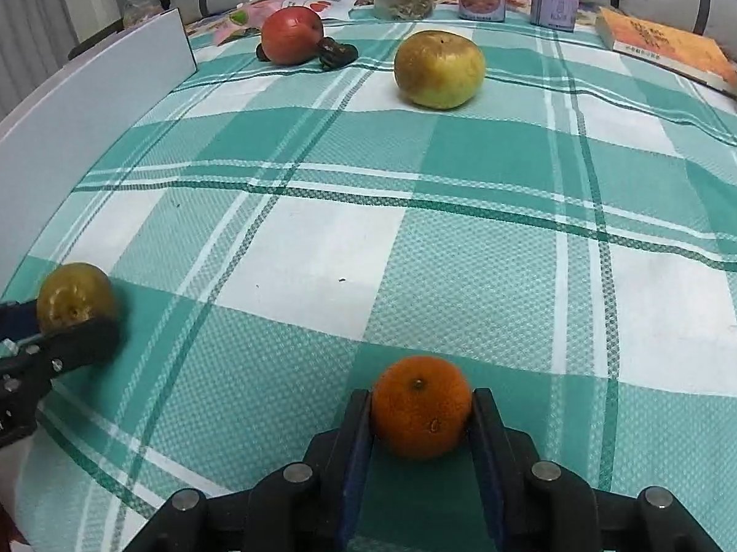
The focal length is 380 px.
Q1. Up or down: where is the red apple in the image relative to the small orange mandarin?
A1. up

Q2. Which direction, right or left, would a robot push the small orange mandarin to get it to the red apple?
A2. left

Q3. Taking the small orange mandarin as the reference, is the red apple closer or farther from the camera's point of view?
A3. farther

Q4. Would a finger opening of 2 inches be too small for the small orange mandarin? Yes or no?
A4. no

